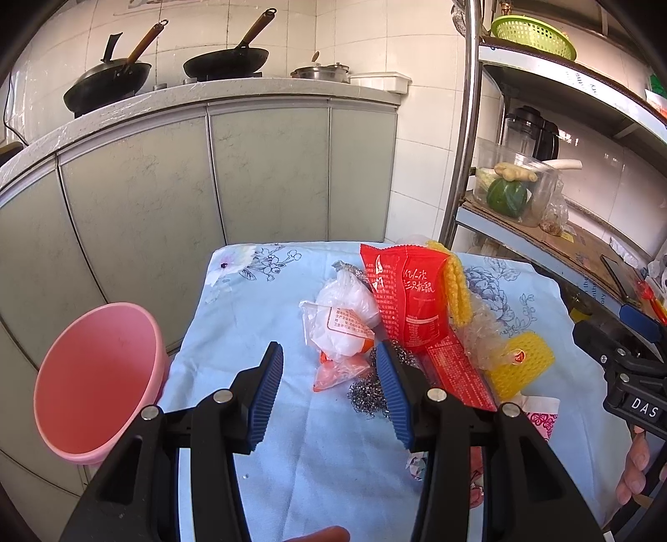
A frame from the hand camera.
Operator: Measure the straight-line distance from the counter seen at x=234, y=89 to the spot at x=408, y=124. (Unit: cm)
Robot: 73.0 centimeters
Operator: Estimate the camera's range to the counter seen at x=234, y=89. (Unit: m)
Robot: 0.469 meters
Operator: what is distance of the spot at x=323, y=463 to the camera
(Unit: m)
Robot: 0.156 meters
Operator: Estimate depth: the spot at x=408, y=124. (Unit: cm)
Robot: 89.6 centimeters
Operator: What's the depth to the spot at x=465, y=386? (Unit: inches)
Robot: 7.2 inches
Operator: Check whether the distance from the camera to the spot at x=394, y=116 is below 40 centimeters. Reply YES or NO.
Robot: NO
